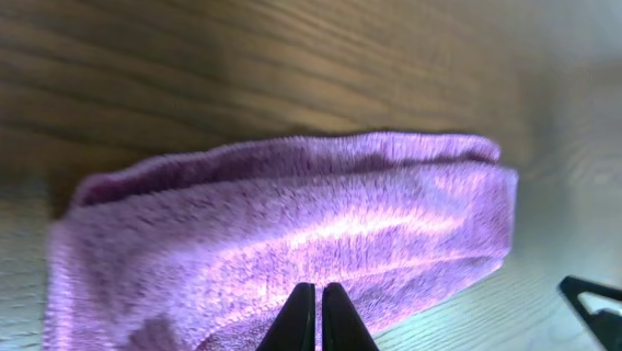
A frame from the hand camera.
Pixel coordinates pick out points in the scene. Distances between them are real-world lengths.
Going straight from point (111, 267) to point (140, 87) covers 2.7in.
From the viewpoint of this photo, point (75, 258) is 4.8in away.
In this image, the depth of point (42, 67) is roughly 4.7in.
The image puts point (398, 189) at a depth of 8.3in.
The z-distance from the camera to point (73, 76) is 5.0in.
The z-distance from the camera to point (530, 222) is 15.8in.
